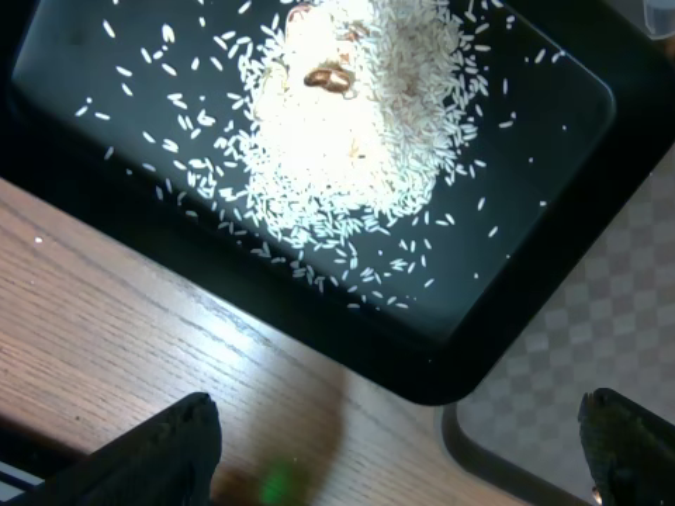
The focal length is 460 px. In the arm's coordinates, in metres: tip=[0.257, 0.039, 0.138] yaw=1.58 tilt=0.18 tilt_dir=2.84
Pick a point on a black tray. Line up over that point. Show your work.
Black tray: pixel (426, 349)
Where the gripper would land: (380, 238)
Error right in the picture ≈ 0.026 m
Error up in the picture ≈ -0.063 m
Picture right, in the arm's axes = (cos(yaw), sin(yaw)) = (cos(1.58), sin(1.58)) = (-0.009, 1.000)
Picture up, in the arm's axes = (-sin(yaw), cos(yaw)) = (-1.000, -0.009)
Move = error right × picture right + error up × picture up = 0.026 × (-0.009, 1.000) + (-0.063) × (-1.000, -0.009) = (0.063, 0.027) m
Target = tip + move = (0.257, 0.039) + (0.063, 0.027) = (0.320, 0.066) m
Length of the move = √(0.063² + 0.027²) = 0.069 m
Lined up already (within 0.02 m)? 0.069 ≥ 0.02, so no
